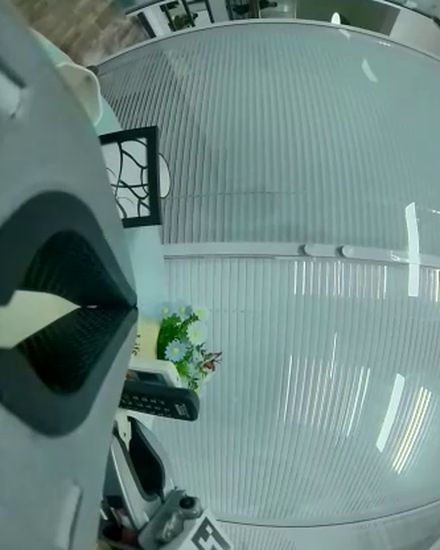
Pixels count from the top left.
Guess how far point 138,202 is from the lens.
29.0 cm

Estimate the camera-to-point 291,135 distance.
52.4 cm

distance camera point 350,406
44.3 cm

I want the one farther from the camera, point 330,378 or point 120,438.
point 330,378

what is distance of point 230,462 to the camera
50.0 cm

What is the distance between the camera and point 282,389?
49.2 cm

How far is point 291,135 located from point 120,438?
74.7 cm

